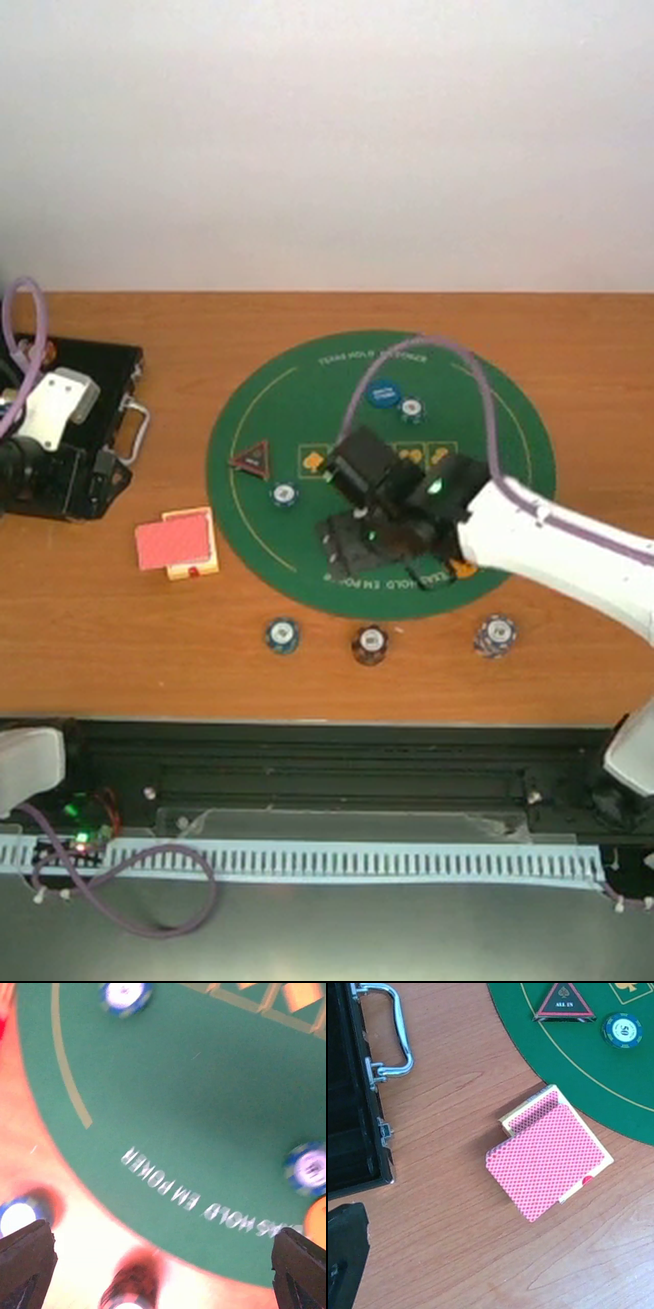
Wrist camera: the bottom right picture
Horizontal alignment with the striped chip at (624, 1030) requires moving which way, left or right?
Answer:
Right, judging by the image.
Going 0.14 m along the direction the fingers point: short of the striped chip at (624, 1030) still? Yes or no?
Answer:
yes
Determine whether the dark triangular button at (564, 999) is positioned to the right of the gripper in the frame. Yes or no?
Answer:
yes
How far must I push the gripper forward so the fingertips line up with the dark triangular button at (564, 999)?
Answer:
I'd say 0.302 m.
